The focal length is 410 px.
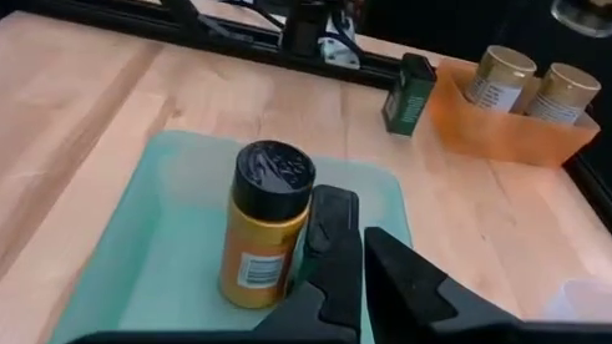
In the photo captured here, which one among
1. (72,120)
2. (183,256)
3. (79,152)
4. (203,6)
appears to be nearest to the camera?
(183,256)

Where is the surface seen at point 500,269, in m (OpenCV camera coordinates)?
(0.174, 0.088, 0.353)

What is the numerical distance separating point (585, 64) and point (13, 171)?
134.5 centimetres

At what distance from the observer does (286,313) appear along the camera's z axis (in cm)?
6.3

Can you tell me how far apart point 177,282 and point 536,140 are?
0.42 metres

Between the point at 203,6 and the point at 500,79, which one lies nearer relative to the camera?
the point at 500,79

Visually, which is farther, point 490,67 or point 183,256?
point 490,67

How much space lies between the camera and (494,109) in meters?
0.44

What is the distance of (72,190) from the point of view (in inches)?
12.57

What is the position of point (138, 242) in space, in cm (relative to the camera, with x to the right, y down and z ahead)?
(-11.7, 5.0, 28.6)

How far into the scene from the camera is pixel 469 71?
1.578 feet

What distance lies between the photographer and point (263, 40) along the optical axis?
1.869ft

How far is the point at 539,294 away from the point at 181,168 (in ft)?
1.04

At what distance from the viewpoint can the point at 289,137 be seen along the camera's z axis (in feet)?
1.42

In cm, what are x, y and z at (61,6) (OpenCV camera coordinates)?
(-30.7, -20.7, 51.6)

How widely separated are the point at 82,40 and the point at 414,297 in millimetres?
544

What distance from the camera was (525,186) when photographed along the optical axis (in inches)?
18.25

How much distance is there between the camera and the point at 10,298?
9.71 inches

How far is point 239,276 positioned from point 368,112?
12.56 inches

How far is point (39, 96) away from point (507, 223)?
1.577 feet

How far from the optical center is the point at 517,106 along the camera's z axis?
481 millimetres

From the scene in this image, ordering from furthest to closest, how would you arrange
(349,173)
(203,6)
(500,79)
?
1. (203,6)
2. (500,79)
3. (349,173)
